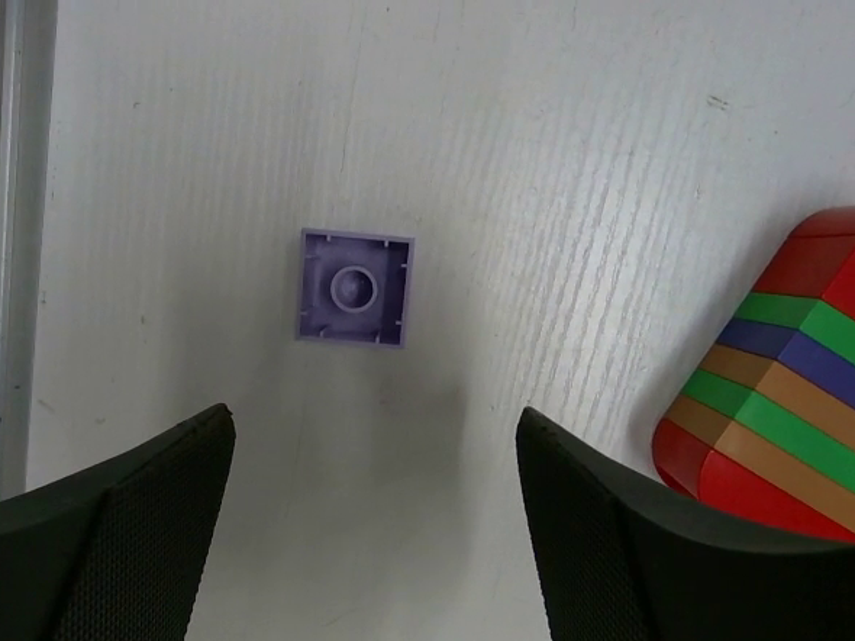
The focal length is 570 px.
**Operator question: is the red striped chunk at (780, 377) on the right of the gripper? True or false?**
true

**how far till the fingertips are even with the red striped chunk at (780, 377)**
roughly 1.0 centimeters

